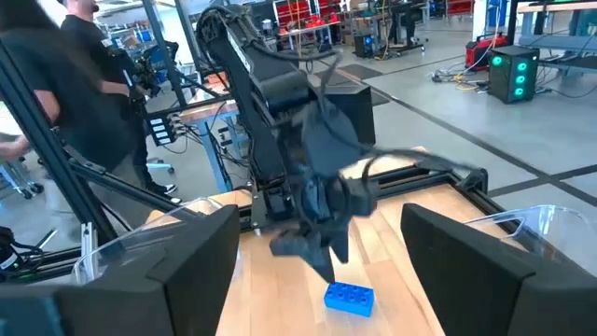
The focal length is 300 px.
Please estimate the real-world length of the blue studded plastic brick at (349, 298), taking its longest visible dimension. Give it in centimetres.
About 6.7 cm, I think.

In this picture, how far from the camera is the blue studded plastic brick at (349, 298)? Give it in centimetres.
Around 42.1 cm.

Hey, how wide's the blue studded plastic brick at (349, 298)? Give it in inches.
Looks like 1.4 in.

